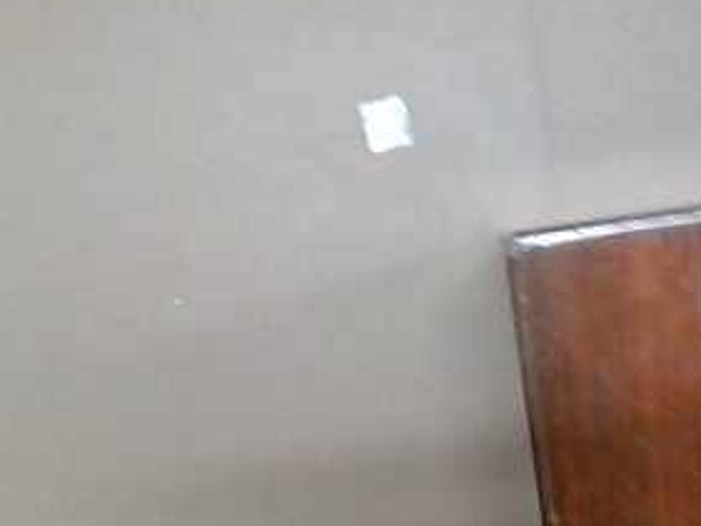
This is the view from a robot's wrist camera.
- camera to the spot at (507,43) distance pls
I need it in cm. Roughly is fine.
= 58
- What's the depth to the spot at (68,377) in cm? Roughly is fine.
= 62
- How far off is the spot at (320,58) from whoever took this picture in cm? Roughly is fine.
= 59
